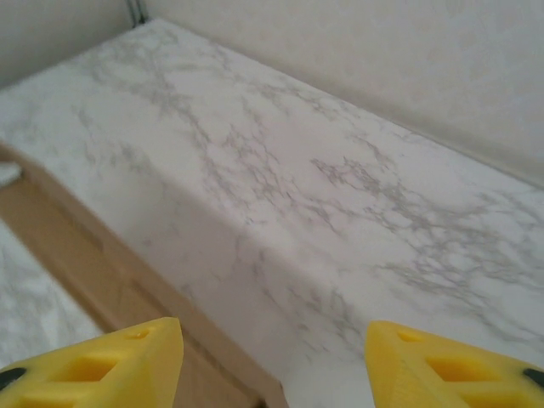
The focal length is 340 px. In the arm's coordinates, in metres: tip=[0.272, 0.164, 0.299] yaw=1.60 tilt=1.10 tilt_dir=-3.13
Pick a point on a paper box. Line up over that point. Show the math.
Paper box: at (81, 259)
Spot straight below the gripper: (267, 401)
Offset right in the picture ≈ -0.137 m
Offset up in the picture ≈ 0.089 m
Picture right, in the arm's axes = (cos(yaw), sin(yaw)) = (cos(1.60), sin(1.60)) = (-0.029, 1.000)
Picture up, in the arm's axes = (-sin(yaw), cos(yaw)) = (-1.000, -0.029)
Move = offset right × picture right + offset up × picture up = -0.137 × (-0.029, 1.000) + 0.089 × (-1.000, -0.029) = (-0.085, -0.140) m
New position = tip + move = (0.272, 0.164) + (-0.085, -0.140) = (0.187, 0.024) m
Distance to move = √((-0.085)² + (-0.140)²) = 0.164 m
Lined up before the move (within 0.02 m)? 0.164 ≥ 0.02, so no
